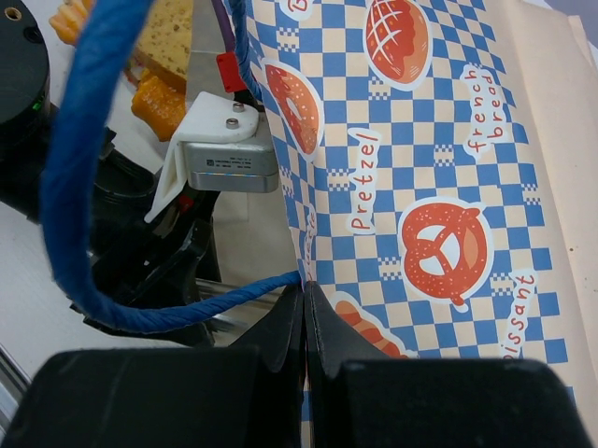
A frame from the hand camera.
**Question:** which is deeper the surface at (313, 190) or the surface at (13, 234)
Reply in plain English.
**Answer:** That's the surface at (13, 234).

**Question:** Distance of the surface at (353, 47) from the lens? Reply in plain English.
**Answer:** Around 8.5 inches.

**Question:** What's the distance from my viewpoint to the surface at (167, 194)? Reply in plain English.
**Answer:** About 7.0 inches.

**Question:** Give me the depth of the surface at (452, 301). Reply in plain English.
**Answer:** Around 8.4 inches.

**Question:** How far off is the surface at (261, 64) from whoever took this picture? Reply in plain English.
**Answer:** 7.6 inches from the camera.

**Question:** Estimate how far from the lens the surface at (367, 188) is. Reply in plain English.
**Answer:** Depth: 8.3 inches.

